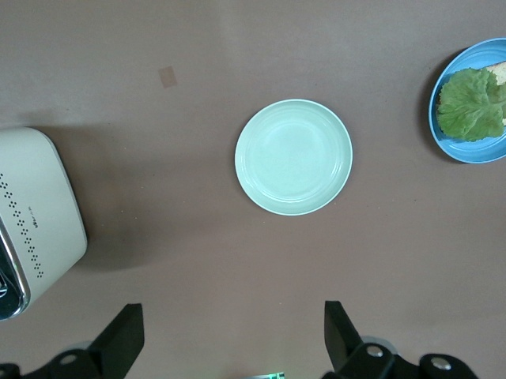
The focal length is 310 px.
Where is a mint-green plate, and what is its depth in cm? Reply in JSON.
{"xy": [294, 151], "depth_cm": 52.9}
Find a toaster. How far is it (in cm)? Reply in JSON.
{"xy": [43, 236], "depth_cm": 43.8}
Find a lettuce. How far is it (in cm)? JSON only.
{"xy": [471, 106], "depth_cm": 48.4}
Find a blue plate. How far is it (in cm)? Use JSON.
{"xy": [487, 53], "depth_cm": 49.0}
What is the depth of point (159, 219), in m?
0.566
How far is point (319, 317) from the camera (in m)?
0.638
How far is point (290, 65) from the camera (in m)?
0.495
